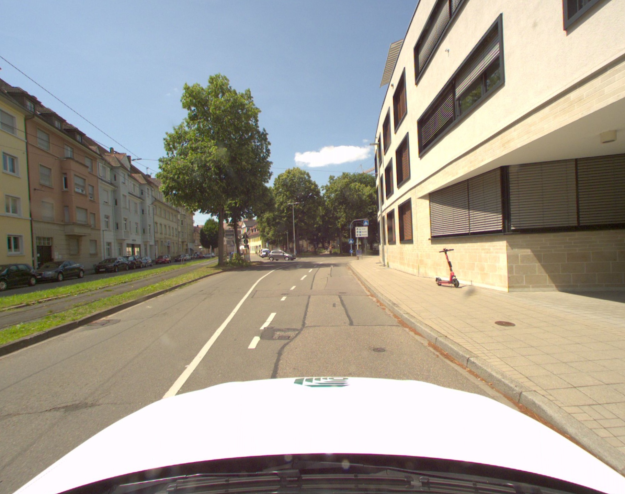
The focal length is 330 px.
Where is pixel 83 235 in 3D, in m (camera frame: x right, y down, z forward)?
(-23.65, -1.20, 34.74)

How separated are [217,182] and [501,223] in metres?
24.1

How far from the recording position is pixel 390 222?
2266cm

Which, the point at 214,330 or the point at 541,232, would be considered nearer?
the point at 214,330

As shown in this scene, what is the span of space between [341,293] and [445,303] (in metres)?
4.48

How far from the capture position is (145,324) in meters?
7.73

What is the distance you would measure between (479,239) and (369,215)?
2490 inches

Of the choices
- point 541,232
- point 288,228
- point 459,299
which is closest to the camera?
point 459,299

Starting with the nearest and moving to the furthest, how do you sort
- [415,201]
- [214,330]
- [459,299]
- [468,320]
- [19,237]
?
[468,320], [214,330], [459,299], [415,201], [19,237]

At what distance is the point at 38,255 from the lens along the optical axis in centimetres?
2895

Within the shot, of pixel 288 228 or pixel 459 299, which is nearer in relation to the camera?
pixel 459 299

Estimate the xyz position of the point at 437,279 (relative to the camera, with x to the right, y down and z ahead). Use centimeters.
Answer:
(422, 108, 1117)

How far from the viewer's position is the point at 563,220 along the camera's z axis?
27.8 ft

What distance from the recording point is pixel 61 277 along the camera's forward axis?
23.4 meters

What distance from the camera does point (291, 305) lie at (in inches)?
357

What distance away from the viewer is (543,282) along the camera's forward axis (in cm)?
858

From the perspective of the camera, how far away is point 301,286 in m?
13.9

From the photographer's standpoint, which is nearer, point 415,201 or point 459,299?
point 459,299

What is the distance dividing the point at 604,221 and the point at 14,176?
35592 mm

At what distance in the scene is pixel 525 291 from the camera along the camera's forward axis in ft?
28.1

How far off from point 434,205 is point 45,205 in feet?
110

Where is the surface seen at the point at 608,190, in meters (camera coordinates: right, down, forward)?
(7.36, -1.37, 8.20)

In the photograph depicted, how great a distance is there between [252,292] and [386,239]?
46.2 ft
